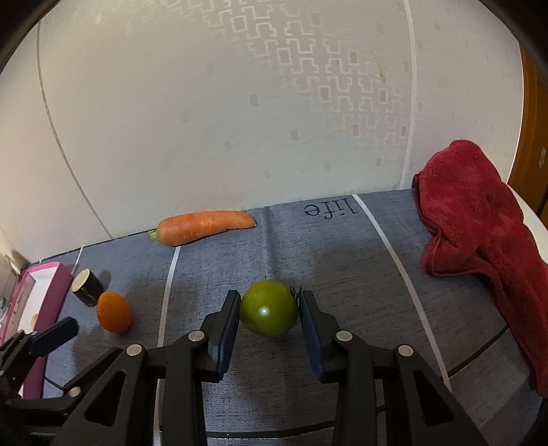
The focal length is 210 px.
Looking through the camera, the spot at pixel [379, 188] is about 22.3 centimeters away.
The camera's distance to the spot at pixel [198, 149] comes out to 17.5 centimeters.
The distance between the lens and the spot at pixel [272, 230] is 19.8 centimeters.
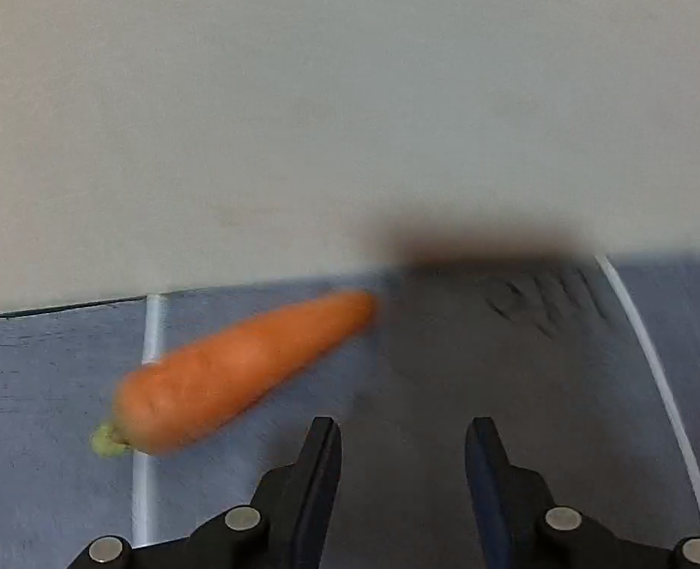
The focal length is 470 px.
Looking through the camera, the spot at pixel [678, 337] is about 18.0 centimeters away.
The camera's distance to the spot at pixel [280, 448] comes out to 15.8 centimeters.
The distance between the lens and the spot at pixel [360, 361] is 17.8 centimeters.
